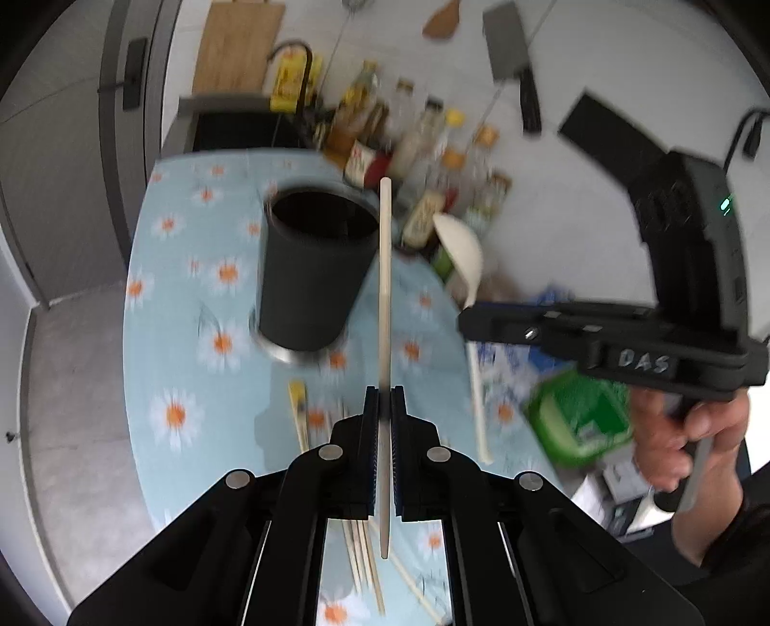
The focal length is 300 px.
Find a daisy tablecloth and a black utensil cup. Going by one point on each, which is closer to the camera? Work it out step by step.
Daisy tablecloth: pixel (183, 366), depth: about 26.1 cm
Black utensil cup: pixel (313, 269), depth: about 21.6 cm
Depths: 21.6 < 26.1
Closer: black utensil cup
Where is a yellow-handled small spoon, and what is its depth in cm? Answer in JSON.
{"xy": [298, 414], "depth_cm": 28.0}
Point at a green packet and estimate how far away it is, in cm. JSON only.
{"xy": [580, 414], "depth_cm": 32.5}
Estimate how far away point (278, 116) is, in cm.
81.8
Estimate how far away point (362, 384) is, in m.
0.33
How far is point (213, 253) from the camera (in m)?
0.36
